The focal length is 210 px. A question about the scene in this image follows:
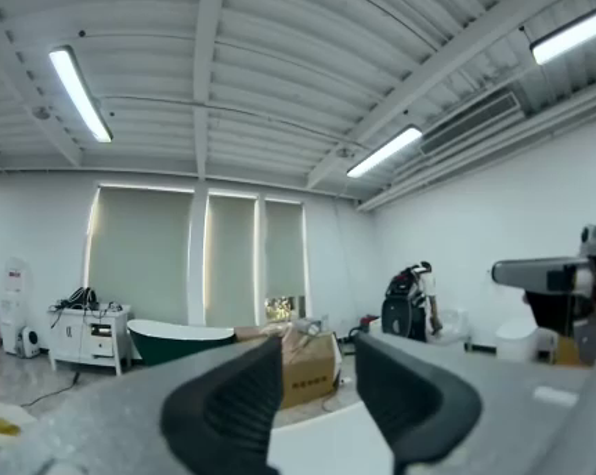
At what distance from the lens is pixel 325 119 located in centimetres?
243.9

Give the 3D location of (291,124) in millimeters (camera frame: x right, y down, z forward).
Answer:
(-98, -1382, 2366)

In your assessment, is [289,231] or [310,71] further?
[289,231]

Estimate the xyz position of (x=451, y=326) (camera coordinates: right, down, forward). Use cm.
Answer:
(214.3, 128.7, 239.1)

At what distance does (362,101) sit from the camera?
2111 mm

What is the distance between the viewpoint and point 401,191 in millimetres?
3442

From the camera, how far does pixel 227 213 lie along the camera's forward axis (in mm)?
3352

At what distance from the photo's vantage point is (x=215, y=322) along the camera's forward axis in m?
2.931

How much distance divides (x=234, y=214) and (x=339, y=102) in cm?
230.8

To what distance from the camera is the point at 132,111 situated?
1.941m

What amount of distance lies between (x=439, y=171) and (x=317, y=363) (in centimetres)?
311.7

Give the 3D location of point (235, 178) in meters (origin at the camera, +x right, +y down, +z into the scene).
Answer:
(-1.029, -0.962, 3.304)

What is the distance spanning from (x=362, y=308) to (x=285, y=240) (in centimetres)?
201.7

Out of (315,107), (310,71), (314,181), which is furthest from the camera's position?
(314,181)

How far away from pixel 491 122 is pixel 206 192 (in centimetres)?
420.8

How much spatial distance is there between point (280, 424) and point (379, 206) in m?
4.202

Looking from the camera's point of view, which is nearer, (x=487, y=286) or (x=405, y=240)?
(x=487, y=286)

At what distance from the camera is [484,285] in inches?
92.75

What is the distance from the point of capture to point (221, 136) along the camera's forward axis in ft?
8.628

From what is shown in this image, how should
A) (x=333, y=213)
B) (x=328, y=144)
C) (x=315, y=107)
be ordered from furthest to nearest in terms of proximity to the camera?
(x=333, y=213)
(x=328, y=144)
(x=315, y=107)

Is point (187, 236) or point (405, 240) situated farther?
point (405, 240)

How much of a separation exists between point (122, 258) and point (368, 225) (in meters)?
4.533

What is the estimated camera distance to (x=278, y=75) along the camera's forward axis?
5.828 ft
